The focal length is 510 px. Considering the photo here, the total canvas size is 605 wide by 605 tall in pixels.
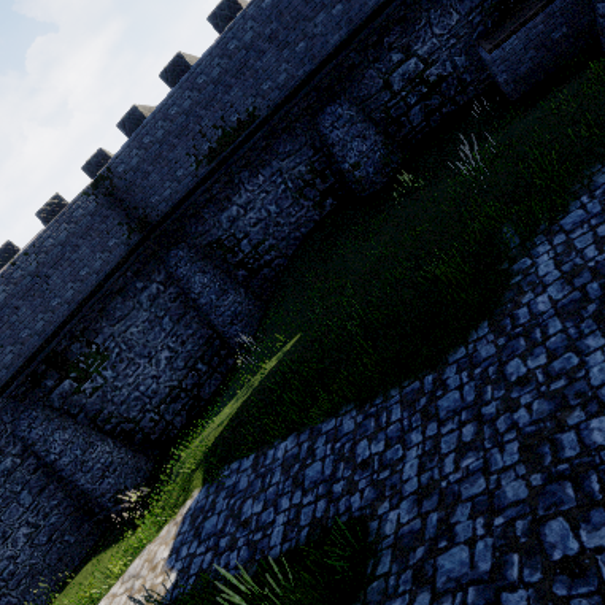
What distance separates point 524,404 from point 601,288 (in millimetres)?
2051

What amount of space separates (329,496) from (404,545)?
2292 mm

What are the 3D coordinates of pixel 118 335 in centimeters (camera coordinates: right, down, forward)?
(-731, 141, 2071)

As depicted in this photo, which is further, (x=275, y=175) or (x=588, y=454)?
(x=275, y=175)

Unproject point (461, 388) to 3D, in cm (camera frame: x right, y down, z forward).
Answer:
(239, 130, 743)

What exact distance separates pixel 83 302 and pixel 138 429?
5.60m

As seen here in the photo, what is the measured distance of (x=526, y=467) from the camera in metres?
5.35

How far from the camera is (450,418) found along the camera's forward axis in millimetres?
7111

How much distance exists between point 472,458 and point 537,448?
0.89 m

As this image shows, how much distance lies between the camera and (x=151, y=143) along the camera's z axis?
1886cm

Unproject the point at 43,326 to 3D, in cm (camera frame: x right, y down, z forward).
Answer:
(-942, 96, 1916)

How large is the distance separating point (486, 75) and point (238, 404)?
13.0 meters

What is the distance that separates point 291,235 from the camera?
20.6 metres

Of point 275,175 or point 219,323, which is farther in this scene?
point 219,323

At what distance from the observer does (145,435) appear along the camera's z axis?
2116 cm

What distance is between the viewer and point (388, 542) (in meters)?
6.01

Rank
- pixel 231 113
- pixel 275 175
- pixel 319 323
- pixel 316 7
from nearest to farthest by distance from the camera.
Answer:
pixel 319 323 < pixel 316 7 < pixel 231 113 < pixel 275 175

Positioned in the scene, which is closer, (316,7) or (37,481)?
(316,7)

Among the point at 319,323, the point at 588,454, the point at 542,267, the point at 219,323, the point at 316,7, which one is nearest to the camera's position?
the point at 588,454

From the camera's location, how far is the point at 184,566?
31.0ft

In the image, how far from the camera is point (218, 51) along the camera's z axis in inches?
669

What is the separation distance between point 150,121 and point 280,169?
469 centimetres

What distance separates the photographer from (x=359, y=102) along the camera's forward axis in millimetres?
17692
